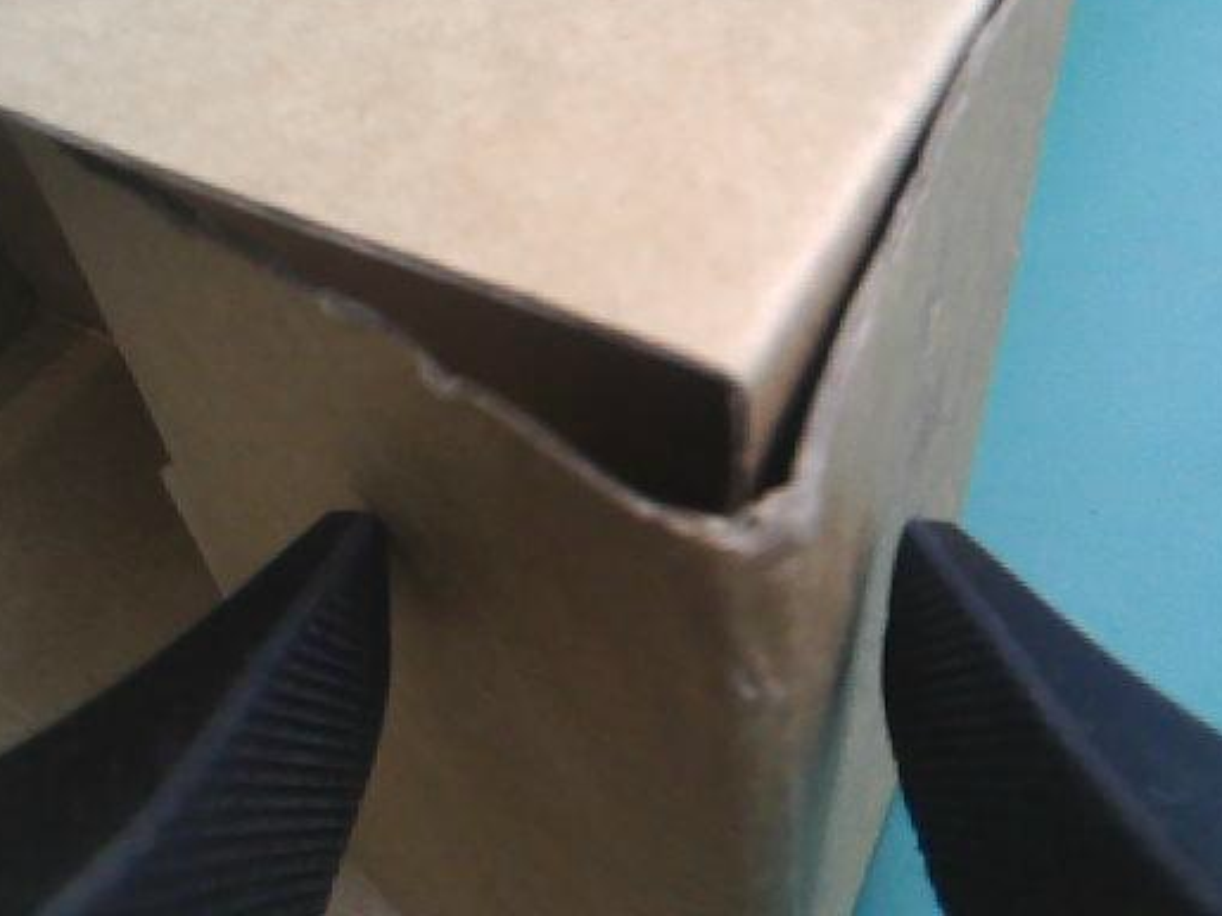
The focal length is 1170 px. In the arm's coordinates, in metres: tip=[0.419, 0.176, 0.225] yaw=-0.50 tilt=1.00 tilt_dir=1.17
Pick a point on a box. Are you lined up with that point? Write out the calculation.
Box: at (525, 162)
Where the gripper would land if it went straight down: (639, 600)
Error right in the image ~ -0.003 m
Error up in the image ~ 0.019 m
Image right, in the arm's axes = (cos(yaw), sin(yaw)) = (cos(-0.50), sin(-0.50)) = (0.878, -0.479)
Image up, in the arm's axes = (-sin(yaw), cos(yaw)) = (0.479, 0.878)
Move = error right * image right + error up * image up = -0.003 * (0.878, -0.479) + 0.019 * (0.479, 0.878) = (0.006, 0.018) m
Goal = tip + move = (0.419, 0.176) + (0.006, 0.018) = (0.425, 0.194) m
Length of the move = sqrt(0.006**2 + 0.018**2) = 0.019 m
Lined up (within 0.02 m)? 0.019 < 0.02, so yes
